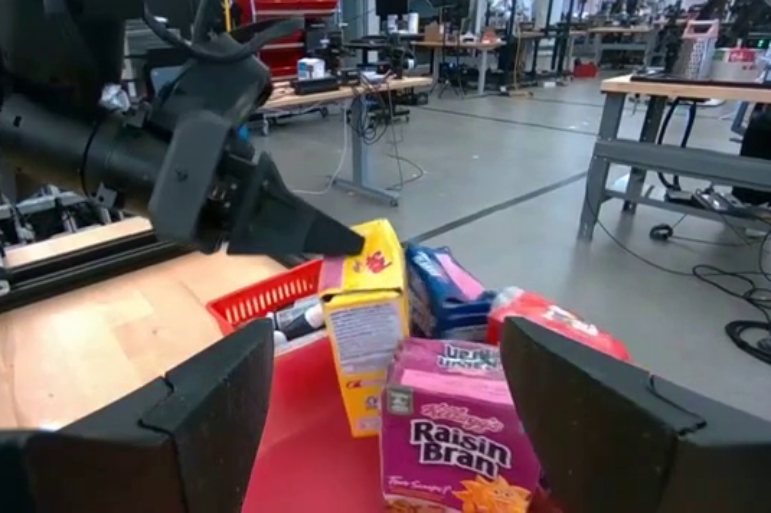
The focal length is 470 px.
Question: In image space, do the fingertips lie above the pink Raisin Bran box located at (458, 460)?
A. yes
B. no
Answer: A. yes

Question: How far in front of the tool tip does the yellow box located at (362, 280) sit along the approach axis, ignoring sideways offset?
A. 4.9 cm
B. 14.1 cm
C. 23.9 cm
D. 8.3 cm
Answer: B. 14.1 cm

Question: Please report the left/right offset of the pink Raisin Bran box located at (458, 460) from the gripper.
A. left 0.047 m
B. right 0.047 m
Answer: B. right 0.047 m

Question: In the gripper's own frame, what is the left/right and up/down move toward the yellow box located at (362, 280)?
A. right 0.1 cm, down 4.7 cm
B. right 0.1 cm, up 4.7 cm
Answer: A. right 0.1 cm, down 4.7 cm

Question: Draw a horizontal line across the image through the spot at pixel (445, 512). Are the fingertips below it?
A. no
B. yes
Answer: A. no

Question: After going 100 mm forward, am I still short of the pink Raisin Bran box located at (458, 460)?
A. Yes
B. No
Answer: B. No

